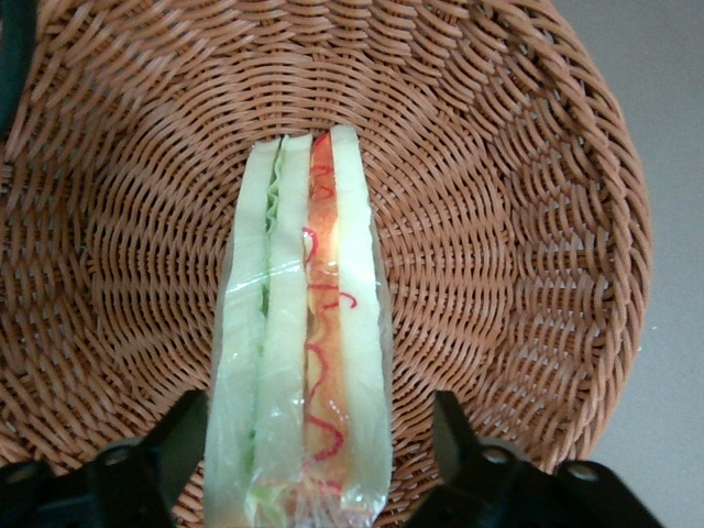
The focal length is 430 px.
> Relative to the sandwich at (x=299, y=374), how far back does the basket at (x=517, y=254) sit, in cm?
9.3 centimeters.
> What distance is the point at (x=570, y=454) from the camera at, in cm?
18.2 centimeters.
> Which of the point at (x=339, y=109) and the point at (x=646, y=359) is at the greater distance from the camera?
The point at (x=646, y=359).
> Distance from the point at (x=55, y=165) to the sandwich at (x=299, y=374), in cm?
15.6 centimeters.
